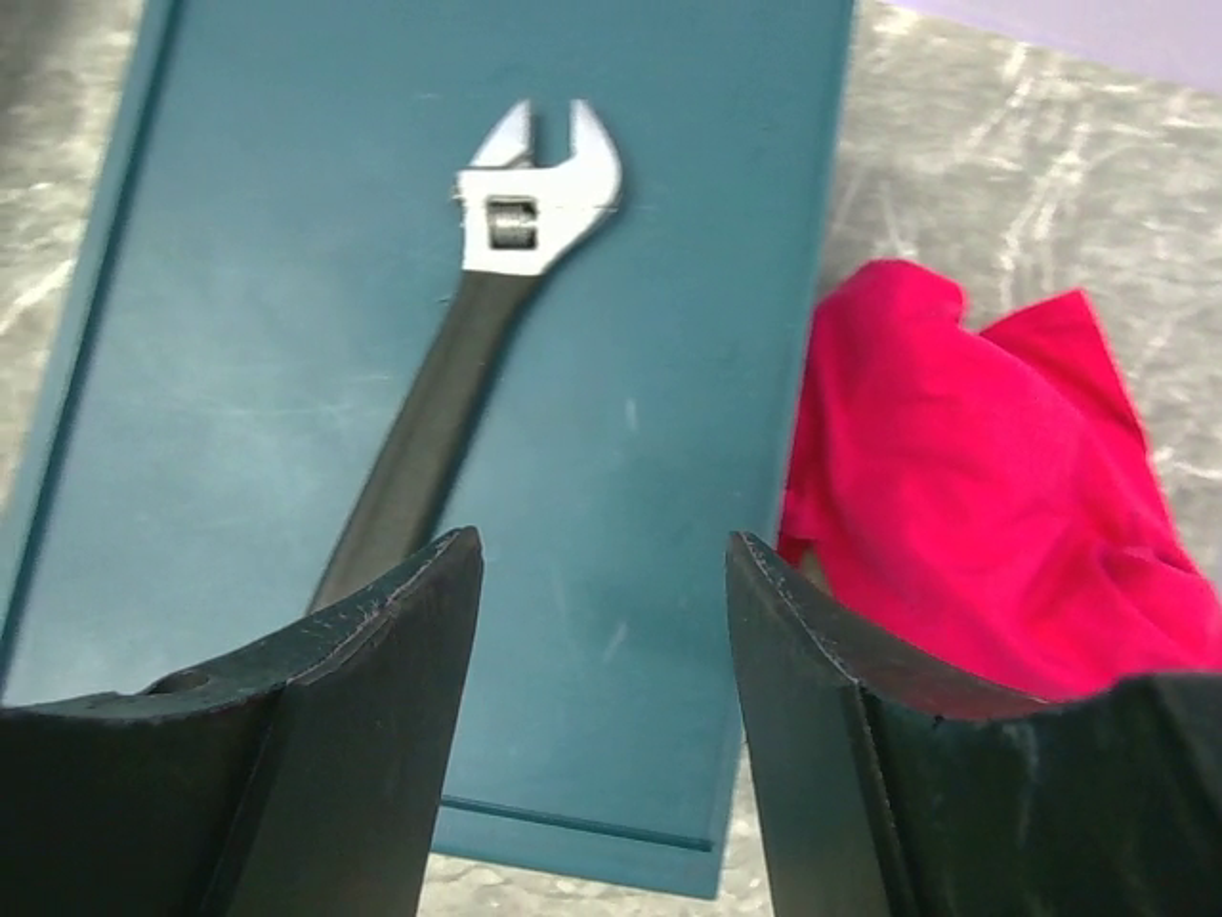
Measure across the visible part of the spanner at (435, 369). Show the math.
Actual size ≈ 16.4 cm
Endpoints: (329, 561), (585, 101)
Size in pixels = √((585 - 329)² + (561 - 101)²) = 526 px
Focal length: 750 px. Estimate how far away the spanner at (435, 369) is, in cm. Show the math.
Distance from the camera = focal length · actual size / size in pixels = 750 · 16.4 / 526 = 23.4 cm
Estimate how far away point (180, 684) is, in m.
0.075
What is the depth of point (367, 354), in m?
0.236
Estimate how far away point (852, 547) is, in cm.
34.1
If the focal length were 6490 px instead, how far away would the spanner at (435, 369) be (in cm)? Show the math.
Distance from the camera = focal length · actual size / size in pixels = 6490 · 16.4 / 526 = 202.3 cm
